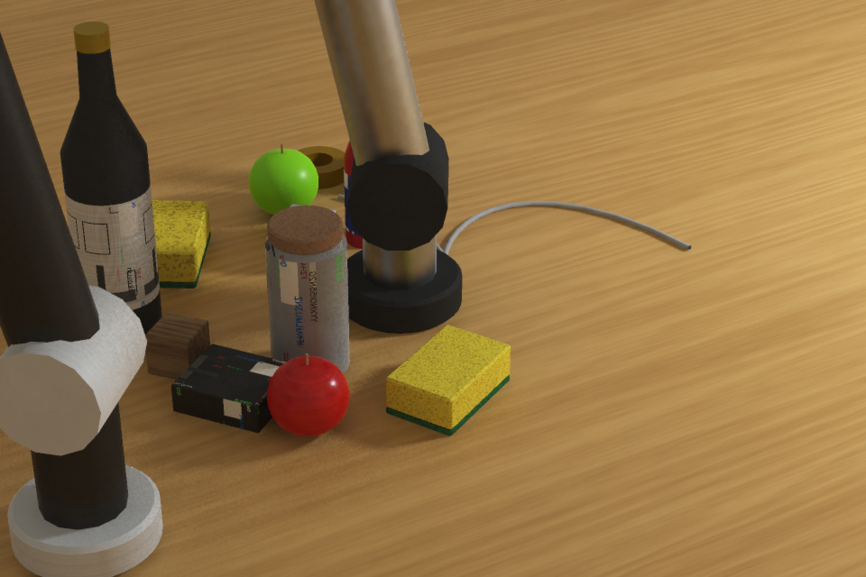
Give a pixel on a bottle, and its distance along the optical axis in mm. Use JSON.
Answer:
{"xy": [109, 184], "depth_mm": 1549}

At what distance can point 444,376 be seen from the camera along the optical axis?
1532 mm

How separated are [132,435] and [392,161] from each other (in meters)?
0.331

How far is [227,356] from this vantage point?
61.99 inches

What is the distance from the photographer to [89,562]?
134.4 centimetres

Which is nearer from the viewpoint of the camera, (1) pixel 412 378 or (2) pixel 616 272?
(1) pixel 412 378

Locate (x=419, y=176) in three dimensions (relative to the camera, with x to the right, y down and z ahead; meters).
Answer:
(-0.012, -0.100, 1.583)

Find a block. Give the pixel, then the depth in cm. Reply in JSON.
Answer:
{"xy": [175, 344], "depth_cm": 157.2}

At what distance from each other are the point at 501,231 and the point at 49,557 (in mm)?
659

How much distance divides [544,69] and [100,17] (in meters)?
0.590

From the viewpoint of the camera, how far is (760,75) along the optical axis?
2.164m

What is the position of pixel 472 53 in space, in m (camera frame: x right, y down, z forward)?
(0.049, -0.293, 2.217)

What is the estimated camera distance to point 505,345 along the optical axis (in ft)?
5.165

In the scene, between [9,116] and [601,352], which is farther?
[601,352]

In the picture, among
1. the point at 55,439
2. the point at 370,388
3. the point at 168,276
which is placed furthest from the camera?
the point at 168,276

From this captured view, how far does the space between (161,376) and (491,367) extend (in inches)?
11.72

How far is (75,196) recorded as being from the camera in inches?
61.52

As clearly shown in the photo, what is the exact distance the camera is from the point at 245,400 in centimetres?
151.6

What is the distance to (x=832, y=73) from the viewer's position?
7.117 feet
